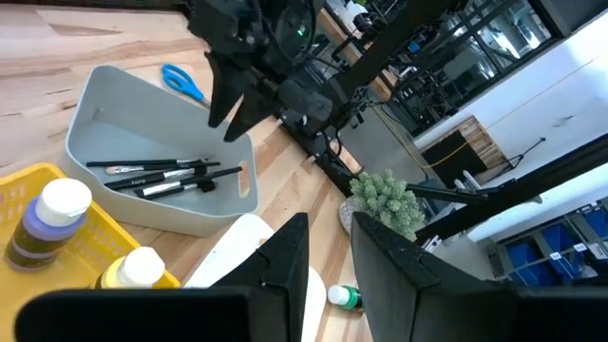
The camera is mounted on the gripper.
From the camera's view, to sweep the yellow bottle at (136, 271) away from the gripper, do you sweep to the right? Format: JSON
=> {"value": "no"}
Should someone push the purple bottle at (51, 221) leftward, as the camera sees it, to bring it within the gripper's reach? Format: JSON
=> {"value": "no"}
